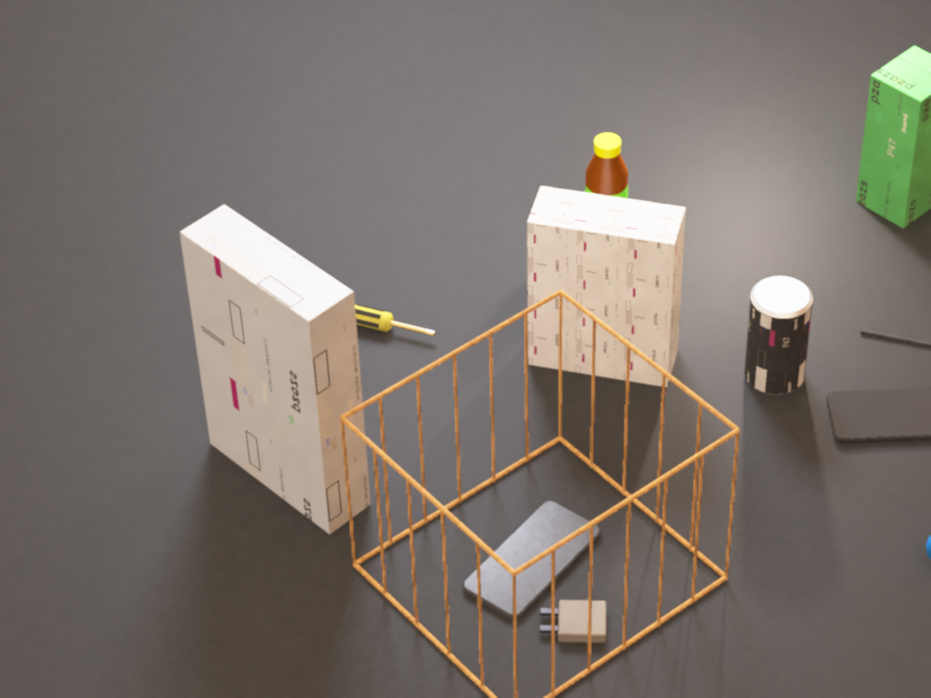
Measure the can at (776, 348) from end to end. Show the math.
Real size ≈ 13.2 cm
Edges: (773, 394), (783, 276)
Apparent size = √((783 - 773)² + (394 - 276)²) = 118 px
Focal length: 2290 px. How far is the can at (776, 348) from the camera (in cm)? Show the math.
Distance from the camera = focal length × real size / apparent size = 2290 × 13.2 / 118 = 256.2 cm
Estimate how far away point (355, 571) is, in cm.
234.0
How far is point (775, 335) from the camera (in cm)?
244.4
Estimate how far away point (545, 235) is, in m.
2.416
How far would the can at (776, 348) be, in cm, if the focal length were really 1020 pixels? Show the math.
Distance from the camera = focal length × real size / apparent size = 1020 × 13.2 / 118 = 114.1 cm
